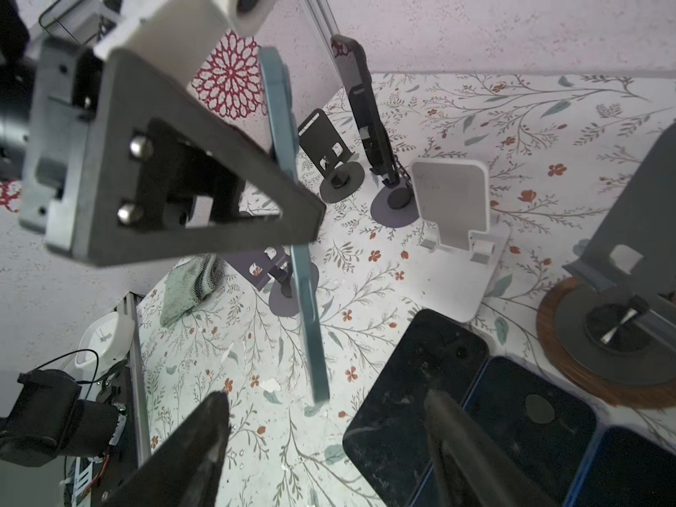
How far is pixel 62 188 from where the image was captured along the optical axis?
94 mm

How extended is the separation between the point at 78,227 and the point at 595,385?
11.94 inches

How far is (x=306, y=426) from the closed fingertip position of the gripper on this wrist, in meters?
0.232

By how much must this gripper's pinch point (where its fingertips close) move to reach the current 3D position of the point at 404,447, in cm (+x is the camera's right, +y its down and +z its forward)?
(5.9, 10.1, 14.4)

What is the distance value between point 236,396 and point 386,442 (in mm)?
200

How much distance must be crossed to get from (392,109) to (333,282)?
0.333 m

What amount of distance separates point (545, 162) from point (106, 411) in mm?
648

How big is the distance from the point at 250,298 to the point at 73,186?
1.192 feet

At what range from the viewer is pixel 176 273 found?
1.782ft

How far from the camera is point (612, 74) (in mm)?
339

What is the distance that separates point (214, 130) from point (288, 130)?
0.088 feet

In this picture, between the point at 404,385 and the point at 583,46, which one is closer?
the point at 404,385

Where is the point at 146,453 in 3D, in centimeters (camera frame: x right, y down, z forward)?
(-25.7, 25.1, 37.7)

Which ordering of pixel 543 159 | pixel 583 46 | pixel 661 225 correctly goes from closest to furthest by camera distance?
pixel 661 225 < pixel 543 159 < pixel 583 46

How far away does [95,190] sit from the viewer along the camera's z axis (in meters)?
0.085

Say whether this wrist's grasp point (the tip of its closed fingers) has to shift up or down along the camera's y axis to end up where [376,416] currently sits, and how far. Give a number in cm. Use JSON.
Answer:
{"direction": "down", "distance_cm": 9.0}

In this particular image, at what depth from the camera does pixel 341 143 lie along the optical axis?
0.424 meters

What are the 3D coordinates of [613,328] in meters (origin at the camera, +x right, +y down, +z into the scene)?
(0.198, 0.050, 0.212)

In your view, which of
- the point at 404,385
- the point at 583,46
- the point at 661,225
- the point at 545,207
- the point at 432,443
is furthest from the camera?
the point at 583,46

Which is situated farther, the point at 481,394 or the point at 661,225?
the point at 481,394

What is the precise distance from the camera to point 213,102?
23.27 inches

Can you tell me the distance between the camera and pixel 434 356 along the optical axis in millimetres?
263

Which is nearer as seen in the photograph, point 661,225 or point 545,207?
point 661,225

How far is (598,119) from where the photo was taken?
0.314 metres

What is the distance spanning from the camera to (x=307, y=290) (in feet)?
0.378

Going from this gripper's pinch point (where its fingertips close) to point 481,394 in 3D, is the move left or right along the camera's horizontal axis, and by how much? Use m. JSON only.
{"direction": "right", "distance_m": 0.118}

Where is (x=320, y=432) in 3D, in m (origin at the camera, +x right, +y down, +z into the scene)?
(-0.018, 0.165, 0.285)
